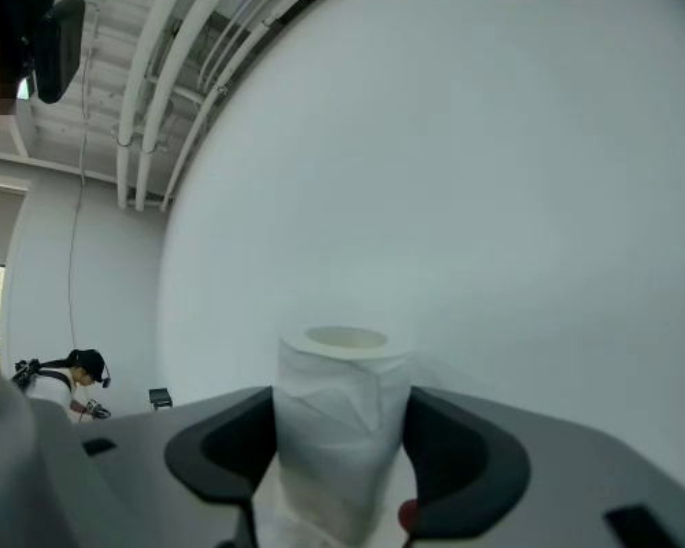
Operator: Estimate how far from the lens point (533, 287) is. Give it in meters. Answer in a sentence.
Robot: The estimated depth of point (533, 287) from the camera is 0.081 m.
Operator: what depth is point (425, 244) at
Give it in meters. Answer in a sentence.
Robot: In this image, the depth of point (425, 244) is roughly 0.122 m.
Operator: Tell me the distance from the viewpoint to point (152, 291). Give it in meters. Answer in a sentence.
Robot: Point (152, 291) is at a depth of 1.576 m.
